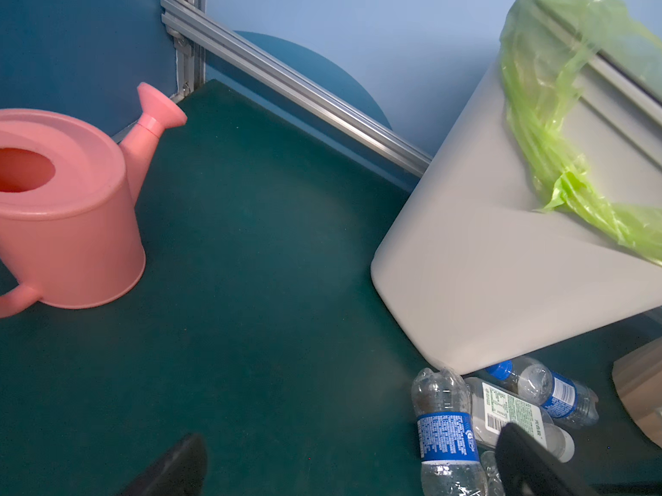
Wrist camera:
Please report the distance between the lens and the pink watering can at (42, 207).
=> 18.8 centimetres
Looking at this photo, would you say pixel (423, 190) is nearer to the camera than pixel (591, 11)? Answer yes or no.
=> No
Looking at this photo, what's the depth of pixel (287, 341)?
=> 31.4 centimetres
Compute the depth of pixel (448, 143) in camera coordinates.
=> 27.0 centimetres
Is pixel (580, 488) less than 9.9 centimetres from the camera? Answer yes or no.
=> Yes
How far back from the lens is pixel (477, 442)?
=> 28.9 centimetres
